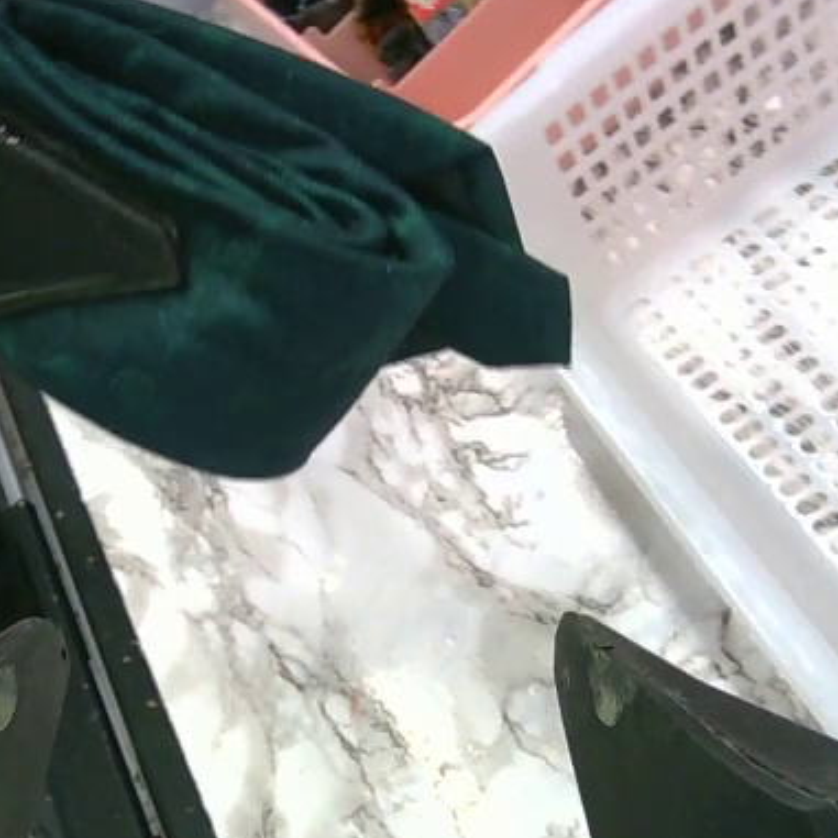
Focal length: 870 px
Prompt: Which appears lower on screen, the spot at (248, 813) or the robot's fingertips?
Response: the spot at (248, 813)

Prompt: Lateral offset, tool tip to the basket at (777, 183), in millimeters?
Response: right by 198 mm

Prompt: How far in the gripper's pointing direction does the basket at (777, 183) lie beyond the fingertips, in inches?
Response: 10.6 in

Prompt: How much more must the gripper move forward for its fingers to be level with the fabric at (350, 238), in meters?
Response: 0.065 m

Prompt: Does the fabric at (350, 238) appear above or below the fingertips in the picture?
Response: above

